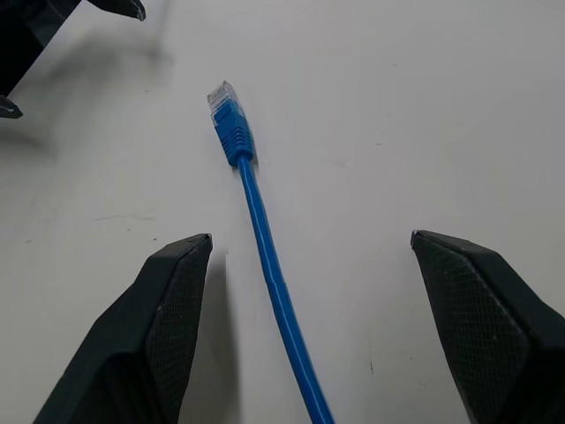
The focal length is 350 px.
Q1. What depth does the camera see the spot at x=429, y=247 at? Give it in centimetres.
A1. 8.9cm

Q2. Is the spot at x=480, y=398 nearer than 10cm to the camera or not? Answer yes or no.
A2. yes

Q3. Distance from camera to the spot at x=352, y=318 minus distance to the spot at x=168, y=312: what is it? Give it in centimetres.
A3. 2.8cm

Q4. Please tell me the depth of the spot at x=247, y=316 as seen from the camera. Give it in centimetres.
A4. 9.8cm

